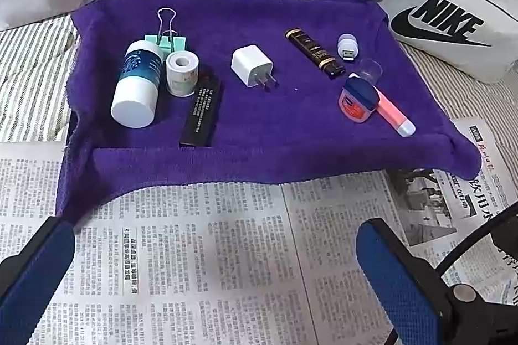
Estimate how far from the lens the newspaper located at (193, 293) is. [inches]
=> Approximately 8.1 in.
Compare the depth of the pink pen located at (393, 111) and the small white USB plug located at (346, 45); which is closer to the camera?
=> It's the pink pen.
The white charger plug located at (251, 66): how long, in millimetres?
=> Around 49 mm long.
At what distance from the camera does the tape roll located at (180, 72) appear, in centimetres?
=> The depth is 28.6 cm.
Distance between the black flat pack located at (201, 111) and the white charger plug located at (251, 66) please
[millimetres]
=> Roughly 63 mm.
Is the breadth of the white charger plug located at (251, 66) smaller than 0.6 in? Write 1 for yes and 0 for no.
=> 0
